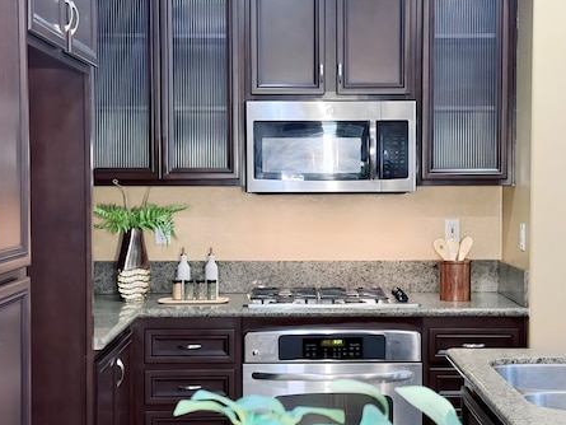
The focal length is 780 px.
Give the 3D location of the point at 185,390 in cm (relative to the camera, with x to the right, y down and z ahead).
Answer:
(-42, 76, 334)

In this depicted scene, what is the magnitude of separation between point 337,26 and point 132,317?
1580 millimetres

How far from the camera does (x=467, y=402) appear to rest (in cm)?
219

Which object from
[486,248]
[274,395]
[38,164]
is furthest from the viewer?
[486,248]

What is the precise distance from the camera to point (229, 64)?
3.58 m

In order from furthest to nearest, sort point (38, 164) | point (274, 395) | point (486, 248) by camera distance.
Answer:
point (486, 248) → point (274, 395) → point (38, 164)

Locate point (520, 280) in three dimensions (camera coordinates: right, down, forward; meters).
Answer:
(1.06, 0.30, 3.43)

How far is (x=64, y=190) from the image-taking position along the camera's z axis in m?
2.65

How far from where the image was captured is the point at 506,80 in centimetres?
353

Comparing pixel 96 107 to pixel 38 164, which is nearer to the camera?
pixel 38 164

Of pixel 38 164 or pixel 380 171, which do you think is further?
pixel 380 171

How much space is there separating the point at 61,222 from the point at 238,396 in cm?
117

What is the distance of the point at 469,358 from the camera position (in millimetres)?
2255

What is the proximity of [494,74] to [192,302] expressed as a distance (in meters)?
1.72

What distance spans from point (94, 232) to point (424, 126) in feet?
5.60

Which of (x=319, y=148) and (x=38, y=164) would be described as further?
(x=319, y=148)

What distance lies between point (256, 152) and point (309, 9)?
2.29 feet

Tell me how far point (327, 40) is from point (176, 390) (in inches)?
66.6

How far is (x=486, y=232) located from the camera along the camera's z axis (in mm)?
3892

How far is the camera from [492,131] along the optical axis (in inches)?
140

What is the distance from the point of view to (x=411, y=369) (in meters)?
3.31

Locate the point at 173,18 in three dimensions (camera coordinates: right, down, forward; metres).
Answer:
(-0.50, -0.88, 3.58)

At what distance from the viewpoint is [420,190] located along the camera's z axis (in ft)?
12.8
